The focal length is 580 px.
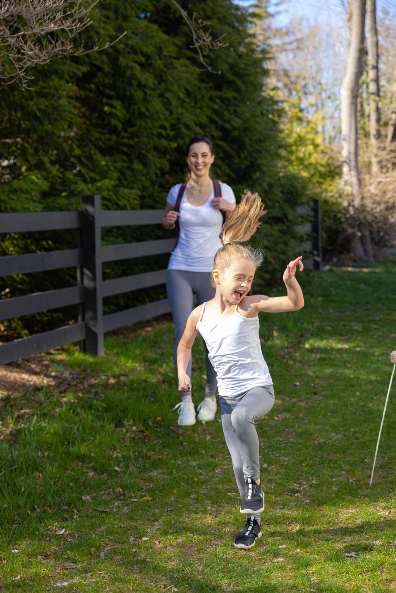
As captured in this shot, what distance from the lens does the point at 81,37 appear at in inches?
287

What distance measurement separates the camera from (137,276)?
26.0 ft

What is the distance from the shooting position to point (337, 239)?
54.0 feet

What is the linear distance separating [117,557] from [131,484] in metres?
0.87

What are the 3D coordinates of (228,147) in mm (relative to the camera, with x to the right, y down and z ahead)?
(532, -2636, 10250)

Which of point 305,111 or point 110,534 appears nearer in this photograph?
point 110,534

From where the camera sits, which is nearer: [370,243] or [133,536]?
[133,536]

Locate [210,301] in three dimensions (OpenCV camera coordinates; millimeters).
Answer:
(72, 28, 3270)

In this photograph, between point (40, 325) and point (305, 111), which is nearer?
point (40, 325)

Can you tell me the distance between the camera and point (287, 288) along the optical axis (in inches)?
107

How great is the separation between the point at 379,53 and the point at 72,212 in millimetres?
15322

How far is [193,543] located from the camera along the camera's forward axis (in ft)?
10.4

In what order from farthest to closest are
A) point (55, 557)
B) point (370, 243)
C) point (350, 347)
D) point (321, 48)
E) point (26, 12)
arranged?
point (321, 48) → point (370, 243) → point (350, 347) → point (26, 12) → point (55, 557)

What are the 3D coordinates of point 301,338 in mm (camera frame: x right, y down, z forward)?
(1410, 574, 7895)

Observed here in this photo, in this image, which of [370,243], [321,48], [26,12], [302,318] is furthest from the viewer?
[321,48]

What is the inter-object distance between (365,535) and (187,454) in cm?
160

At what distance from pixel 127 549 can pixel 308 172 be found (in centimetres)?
1388

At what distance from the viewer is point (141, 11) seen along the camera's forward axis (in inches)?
364

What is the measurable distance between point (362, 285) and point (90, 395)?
8032 mm

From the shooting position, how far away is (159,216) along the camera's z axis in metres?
8.23

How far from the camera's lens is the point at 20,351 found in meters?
5.68

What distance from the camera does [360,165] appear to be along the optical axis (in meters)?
17.0

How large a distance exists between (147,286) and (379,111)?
39.3ft
